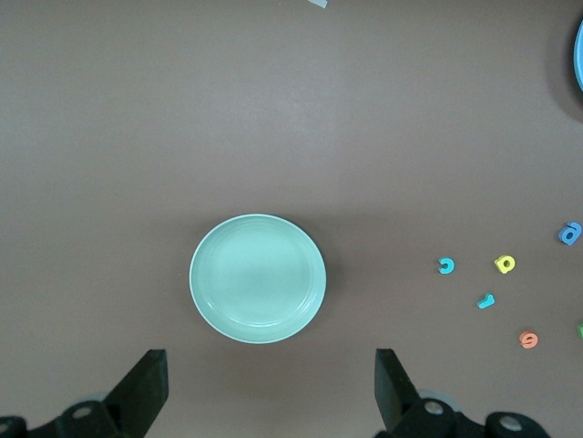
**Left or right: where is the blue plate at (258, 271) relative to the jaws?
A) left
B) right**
A)

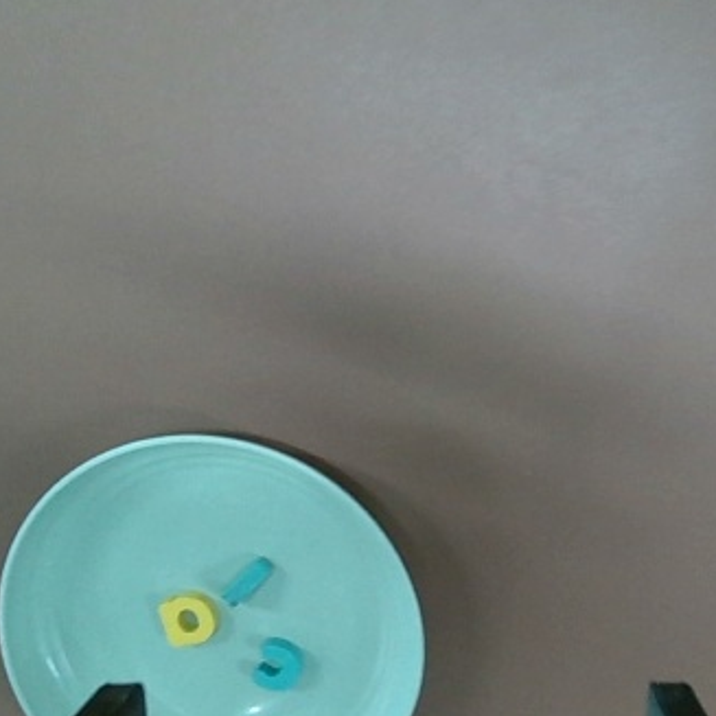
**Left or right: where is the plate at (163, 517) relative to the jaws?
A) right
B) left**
B)

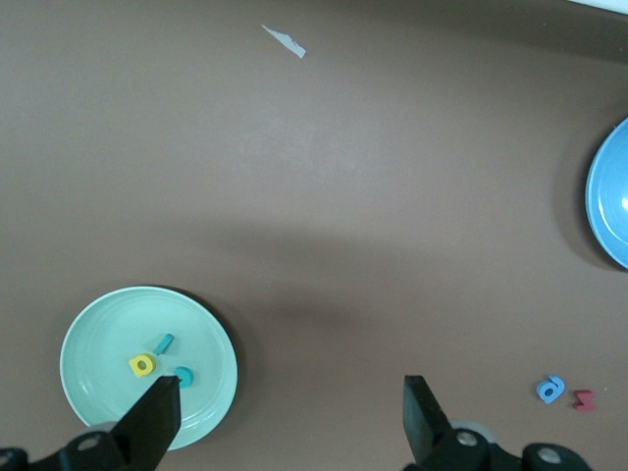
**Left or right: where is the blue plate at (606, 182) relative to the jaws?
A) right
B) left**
A)

